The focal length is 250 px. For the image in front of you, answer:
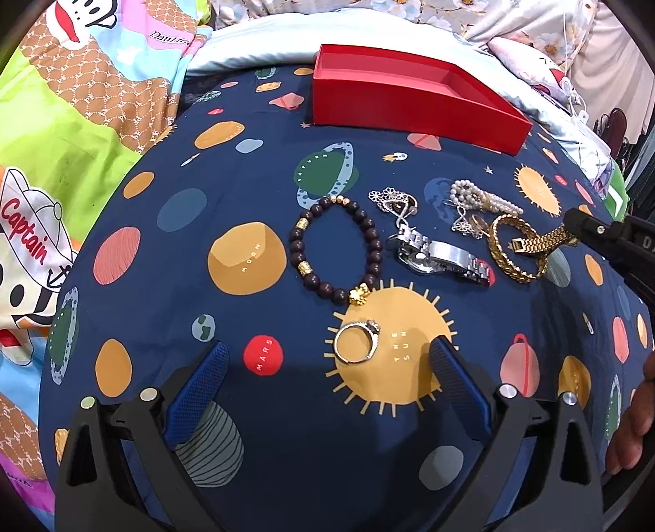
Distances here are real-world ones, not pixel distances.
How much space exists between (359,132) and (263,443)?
242mm

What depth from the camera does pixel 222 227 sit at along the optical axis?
15.0 centimetres

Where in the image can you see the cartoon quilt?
(58,121)

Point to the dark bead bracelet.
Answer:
(335,250)

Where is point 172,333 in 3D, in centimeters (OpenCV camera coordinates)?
(-8.2, 3.5, 11.3)

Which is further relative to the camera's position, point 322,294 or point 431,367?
point 322,294

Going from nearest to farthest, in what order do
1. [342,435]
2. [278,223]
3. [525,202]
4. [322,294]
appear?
[342,435], [322,294], [278,223], [525,202]

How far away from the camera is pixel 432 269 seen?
0.447 ft

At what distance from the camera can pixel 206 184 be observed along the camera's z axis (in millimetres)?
171

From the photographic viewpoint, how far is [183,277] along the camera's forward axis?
130 mm

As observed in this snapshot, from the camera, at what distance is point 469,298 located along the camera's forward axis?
131 mm

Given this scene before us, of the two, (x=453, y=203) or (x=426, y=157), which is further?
(x=426, y=157)

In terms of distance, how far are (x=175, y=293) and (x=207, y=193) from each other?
80 millimetres

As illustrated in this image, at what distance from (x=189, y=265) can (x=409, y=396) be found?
0.453ft

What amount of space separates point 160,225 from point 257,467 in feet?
0.529

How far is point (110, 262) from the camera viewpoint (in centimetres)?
13.3

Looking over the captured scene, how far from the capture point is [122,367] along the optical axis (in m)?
0.099

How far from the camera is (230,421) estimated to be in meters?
0.094

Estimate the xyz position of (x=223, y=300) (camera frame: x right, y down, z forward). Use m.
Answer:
(-0.055, 0.018, 0.125)

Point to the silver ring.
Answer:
[354,341]
